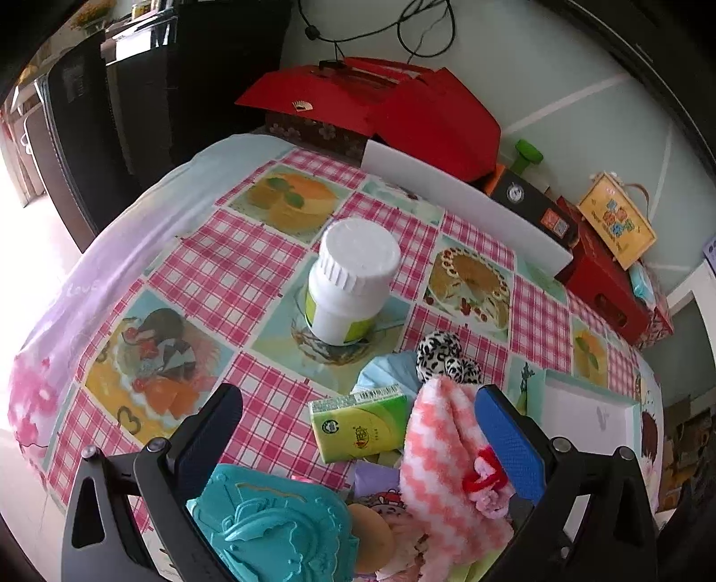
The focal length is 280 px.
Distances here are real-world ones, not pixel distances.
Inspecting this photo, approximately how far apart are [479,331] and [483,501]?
7.46 inches

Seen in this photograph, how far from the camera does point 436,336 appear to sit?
0.662ft

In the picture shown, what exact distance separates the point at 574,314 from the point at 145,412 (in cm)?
55.1

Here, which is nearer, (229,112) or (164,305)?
(164,305)

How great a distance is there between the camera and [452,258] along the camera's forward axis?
0.322m

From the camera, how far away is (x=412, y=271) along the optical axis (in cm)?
30.0

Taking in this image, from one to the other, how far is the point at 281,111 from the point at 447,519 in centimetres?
59.9

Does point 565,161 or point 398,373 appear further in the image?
point 565,161

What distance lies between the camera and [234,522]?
0.088 metres

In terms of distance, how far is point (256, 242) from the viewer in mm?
270

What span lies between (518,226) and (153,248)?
510 millimetres

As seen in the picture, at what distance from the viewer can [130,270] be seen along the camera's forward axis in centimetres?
21.0

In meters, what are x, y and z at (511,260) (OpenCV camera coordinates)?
(0.224, -0.069, 0.351)

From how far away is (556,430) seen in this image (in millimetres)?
231

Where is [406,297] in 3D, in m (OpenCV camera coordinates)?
(0.052, -0.011, 0.282)

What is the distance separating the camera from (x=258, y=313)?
0.771ft

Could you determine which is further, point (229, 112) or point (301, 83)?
point (229, 112)

